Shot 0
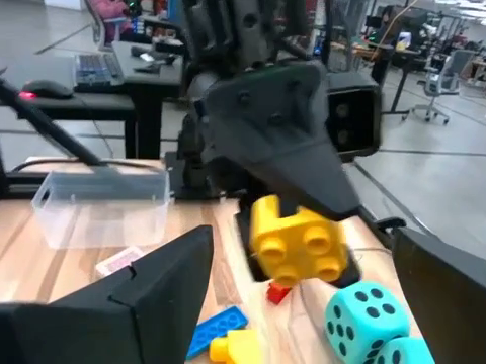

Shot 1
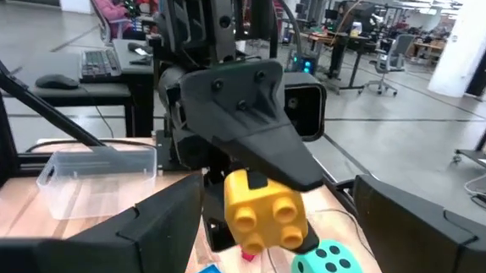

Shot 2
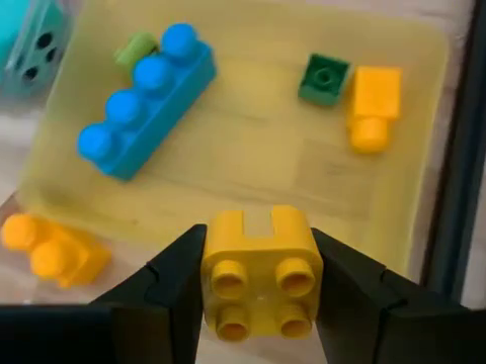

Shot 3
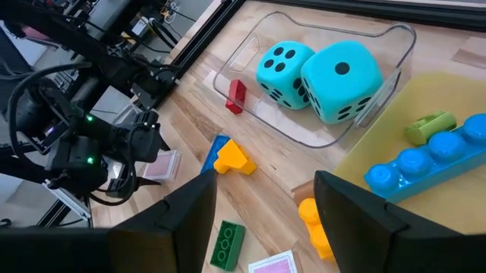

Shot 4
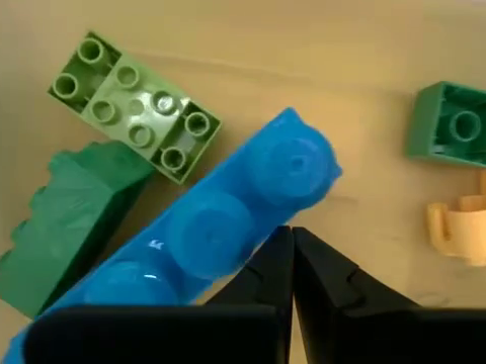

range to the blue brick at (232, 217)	9.4 centimetres.
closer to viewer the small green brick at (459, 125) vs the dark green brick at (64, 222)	The dark green brick.
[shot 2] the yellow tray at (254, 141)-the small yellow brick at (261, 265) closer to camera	The small yellow brick.
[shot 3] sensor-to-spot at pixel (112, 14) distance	99.2 centimetres.
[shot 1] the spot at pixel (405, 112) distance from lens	432.2 centimetres.
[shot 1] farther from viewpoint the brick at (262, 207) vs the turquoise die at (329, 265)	The turquoise die.
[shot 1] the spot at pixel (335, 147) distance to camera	290.1 centimetres.
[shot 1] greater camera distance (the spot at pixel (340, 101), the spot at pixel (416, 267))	The spot at pixel (340, 101).
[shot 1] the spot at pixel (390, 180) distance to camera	243.0 centimetres.
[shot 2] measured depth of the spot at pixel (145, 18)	30.8 centimetres.
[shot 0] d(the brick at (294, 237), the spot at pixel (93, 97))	104.0 centimetres.
